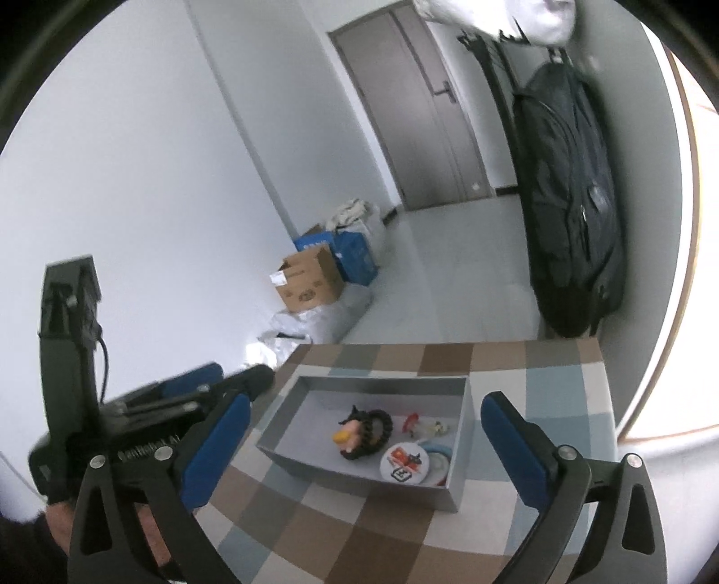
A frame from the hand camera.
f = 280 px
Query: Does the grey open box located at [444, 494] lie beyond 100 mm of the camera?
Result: Yes.
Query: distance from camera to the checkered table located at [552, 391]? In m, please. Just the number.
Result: 0.214
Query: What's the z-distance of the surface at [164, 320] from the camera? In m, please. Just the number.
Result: 0.825
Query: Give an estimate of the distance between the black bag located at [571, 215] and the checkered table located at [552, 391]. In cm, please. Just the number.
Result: 23.4
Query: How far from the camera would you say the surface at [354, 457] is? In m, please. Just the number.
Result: 0.230
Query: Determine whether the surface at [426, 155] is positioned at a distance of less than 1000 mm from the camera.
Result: No.
